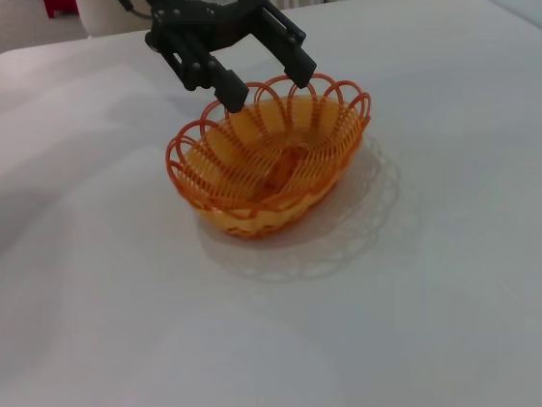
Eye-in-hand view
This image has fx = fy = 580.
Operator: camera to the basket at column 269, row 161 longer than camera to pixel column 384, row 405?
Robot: yes
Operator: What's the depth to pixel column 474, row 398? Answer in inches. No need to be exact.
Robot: 11in
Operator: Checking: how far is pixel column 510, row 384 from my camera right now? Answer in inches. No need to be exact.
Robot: 11in
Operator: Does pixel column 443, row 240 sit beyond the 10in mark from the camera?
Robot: yes
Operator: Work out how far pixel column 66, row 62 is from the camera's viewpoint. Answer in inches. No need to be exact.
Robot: 26in
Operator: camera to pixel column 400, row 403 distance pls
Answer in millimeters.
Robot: 273mm
